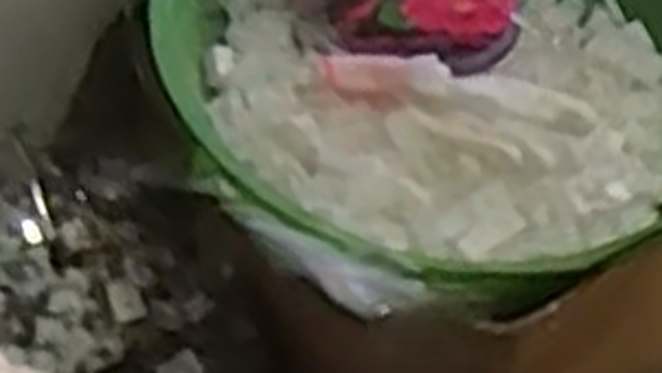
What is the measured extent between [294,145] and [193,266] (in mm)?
130

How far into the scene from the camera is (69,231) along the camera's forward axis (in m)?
0.974

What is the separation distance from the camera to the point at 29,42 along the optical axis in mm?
1025

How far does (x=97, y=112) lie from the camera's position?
3.476 feet

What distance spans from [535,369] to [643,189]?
0.477ft

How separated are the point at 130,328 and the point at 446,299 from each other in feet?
0.736

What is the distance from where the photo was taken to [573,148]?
93.2cm

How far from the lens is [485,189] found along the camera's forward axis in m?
0.916

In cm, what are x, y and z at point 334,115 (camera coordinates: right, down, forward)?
(0.2, -4.5, 97.1)

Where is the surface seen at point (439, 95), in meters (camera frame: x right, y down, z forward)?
(0.067, -0.056, 0.951)

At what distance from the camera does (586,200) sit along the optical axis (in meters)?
0.926

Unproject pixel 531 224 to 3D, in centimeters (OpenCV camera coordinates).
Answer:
(12.0, 2.3, 91.8)

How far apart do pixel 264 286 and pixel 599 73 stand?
267 millimetres

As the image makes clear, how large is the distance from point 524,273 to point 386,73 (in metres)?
0.170

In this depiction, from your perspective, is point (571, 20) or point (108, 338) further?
point (571, 20)

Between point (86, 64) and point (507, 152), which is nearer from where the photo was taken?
point (507, 152)

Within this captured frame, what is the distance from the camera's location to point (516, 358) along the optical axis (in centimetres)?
87.1

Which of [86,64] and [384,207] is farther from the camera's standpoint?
[86,64]

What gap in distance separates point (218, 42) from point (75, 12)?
0.102m

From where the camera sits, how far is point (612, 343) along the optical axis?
90.9 centimetres

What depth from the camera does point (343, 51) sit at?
1.001m
